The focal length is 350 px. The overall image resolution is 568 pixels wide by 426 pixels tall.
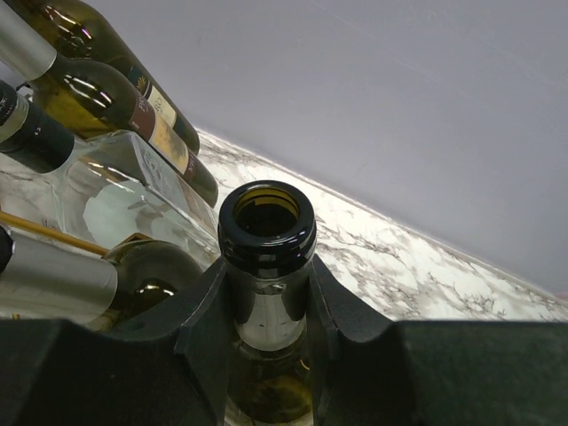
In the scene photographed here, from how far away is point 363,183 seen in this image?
0.606 m

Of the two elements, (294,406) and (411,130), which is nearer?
(294,406)

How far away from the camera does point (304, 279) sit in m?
0.118

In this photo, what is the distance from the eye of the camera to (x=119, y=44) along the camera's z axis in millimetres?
320

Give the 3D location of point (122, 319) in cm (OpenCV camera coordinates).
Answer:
(-7.7, 4.8, 16.2)

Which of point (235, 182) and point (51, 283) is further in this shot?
point (235, 182)

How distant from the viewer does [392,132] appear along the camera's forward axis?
0.532 meters

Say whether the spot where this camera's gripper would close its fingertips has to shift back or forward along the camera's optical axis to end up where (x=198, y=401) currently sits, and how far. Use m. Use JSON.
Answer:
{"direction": "back", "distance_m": 0.064}

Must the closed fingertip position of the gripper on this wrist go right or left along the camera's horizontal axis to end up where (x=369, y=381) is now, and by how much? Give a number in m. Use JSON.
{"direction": "right", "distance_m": 0.019}

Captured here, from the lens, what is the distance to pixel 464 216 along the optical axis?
24.74 inches

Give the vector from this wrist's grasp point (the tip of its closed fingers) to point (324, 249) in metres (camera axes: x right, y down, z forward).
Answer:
(0.062, 0.029, 0.362)

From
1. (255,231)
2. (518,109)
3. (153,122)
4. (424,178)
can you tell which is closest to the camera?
(255,231)

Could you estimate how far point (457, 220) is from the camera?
25.15 inches

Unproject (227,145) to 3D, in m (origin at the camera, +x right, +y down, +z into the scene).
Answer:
(-0.095, -0.114, 0.557)

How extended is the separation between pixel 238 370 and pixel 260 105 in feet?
1.468

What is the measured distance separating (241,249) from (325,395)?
4.4cm

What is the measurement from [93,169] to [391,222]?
1.731 ft

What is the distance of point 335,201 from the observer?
0.593m

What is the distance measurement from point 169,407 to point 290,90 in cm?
49.1

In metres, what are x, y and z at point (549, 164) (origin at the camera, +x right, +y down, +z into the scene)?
(0.409, -0.082, 0.535)

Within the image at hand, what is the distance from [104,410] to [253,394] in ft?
0.356

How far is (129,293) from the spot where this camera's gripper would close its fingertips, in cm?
7.3

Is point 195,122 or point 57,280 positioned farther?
point 195,122

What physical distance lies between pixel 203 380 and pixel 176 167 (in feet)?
0.875

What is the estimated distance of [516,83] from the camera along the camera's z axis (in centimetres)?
45.8

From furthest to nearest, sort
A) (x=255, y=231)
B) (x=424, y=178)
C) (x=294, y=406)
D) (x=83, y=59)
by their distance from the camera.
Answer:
(x=424, y=178)
(x=83, y=59)
(x=294, y=406)
(x=255, y=231)

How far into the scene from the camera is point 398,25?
0.427 meters
